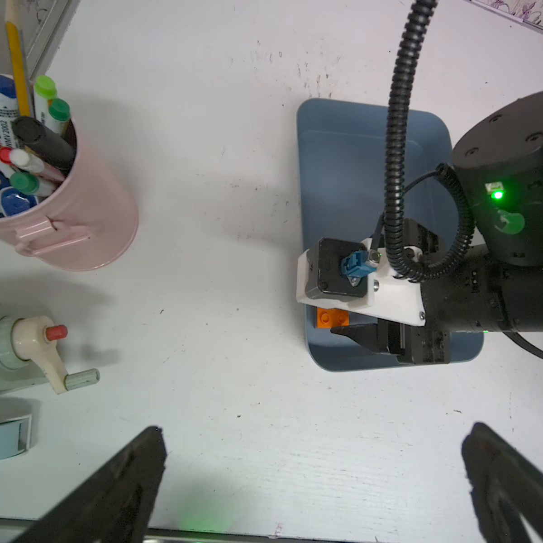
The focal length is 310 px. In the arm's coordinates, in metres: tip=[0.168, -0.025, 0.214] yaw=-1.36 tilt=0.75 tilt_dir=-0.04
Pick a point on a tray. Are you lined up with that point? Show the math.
Tray: pixel (339, 154)
Where the gripper would land if lowered straight down: (268, 381)
Gap right in the picture ≈ 0.076 m
Gap up in the picture ≈ 0.239 m
Picture right, in the arm's axes = (cos(yaw), sin(yaw)) = (cos(-1.36), sin(-1.36)) = (0.209, -0.978)
Picture up, in the arm's axes = (-sin(yaw), cos(yaw)) = (0.978, 0.209)
Move = gap right × picture right + gap up × picture up = 0.076 × (0.209, -0.978) + 0.239 × (0.978, 0.209) = (0.250, -0.024) m
New position = tip + move = (0.168, -0.025) + (0.250, -0.024) = (0.418, -0.049) m
Distance to move = √(0.250² + (-0.024)²) = 0.251 m
Lined up (within 0.02 m)? 0.251 ≥ 0.02, so no
